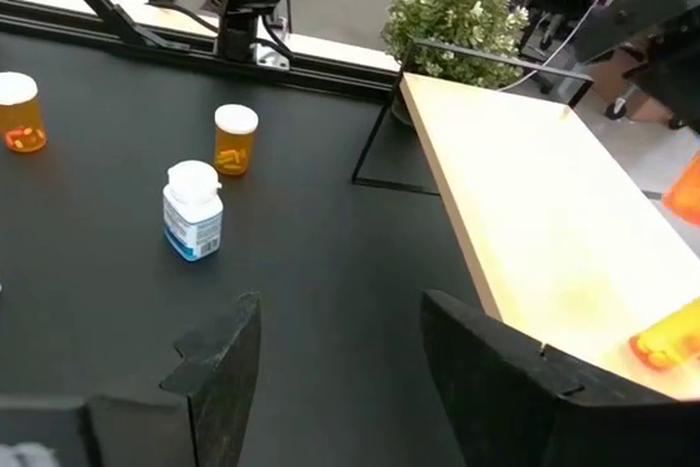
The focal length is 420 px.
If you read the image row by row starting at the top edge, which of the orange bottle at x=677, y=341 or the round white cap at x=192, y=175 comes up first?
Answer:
the round white cap
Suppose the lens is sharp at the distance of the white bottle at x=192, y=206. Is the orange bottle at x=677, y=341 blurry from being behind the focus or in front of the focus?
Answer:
in front of the focus
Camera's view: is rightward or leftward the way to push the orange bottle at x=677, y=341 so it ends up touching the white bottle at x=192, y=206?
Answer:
leftward
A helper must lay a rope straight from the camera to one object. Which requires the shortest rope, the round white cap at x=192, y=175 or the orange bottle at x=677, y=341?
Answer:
the orange bottle
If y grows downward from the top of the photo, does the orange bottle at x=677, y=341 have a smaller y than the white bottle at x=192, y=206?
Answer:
no
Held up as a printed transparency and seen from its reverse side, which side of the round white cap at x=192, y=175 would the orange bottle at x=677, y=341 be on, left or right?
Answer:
left
